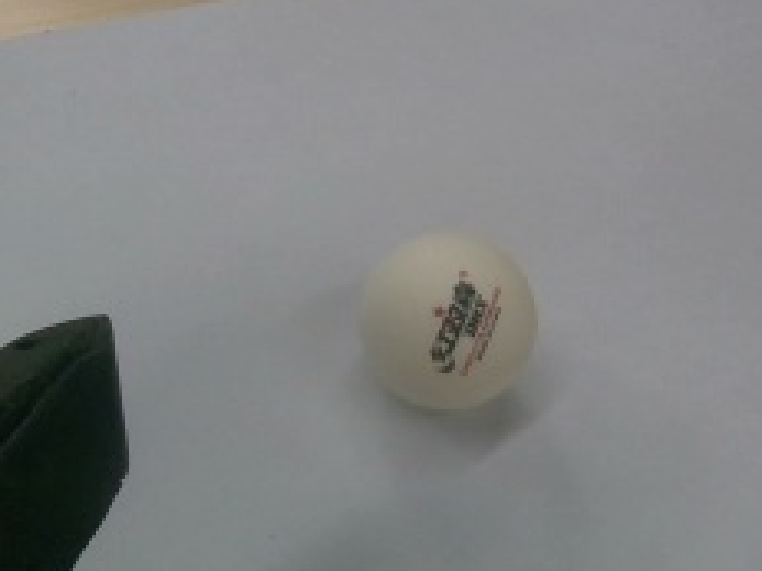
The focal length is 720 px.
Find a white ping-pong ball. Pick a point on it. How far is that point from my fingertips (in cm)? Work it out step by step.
Where the fingertips would meet: pixel (443, 345), depth ≈ 11.4 cm
White ping-pong ball: pixel (446, 318), depth ≈ 14.3 cm
Forward = object depth - fingertip depth = 14.3 - 11.4 = 2.9 cm
Right of the fingertips ≈ 0.3 cm
Down from the fingertips ≈ -0.3 cm
Straight-line distance = sqrt(forward^2 + right^2 + down^2) = sqrt(2.9^2 + 0.3^2 + (-0.3)^2) = 2.9 cm
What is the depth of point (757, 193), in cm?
24.8
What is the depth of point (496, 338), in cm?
14.5
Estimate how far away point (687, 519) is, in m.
0.157
